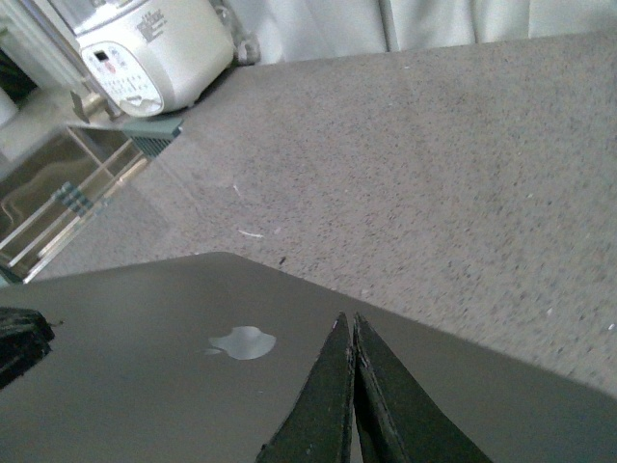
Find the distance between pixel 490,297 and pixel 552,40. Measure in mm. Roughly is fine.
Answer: approx 322 mm
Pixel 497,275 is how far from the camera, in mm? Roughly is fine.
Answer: Approximately 254 mm.
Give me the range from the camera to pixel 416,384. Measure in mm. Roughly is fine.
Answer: Maybe 74 mm.
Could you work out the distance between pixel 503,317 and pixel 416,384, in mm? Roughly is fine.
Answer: They're about 190 mm apart.
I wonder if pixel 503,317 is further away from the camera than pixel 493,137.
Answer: No.
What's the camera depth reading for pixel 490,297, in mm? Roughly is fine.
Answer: Depth: 246 mm.
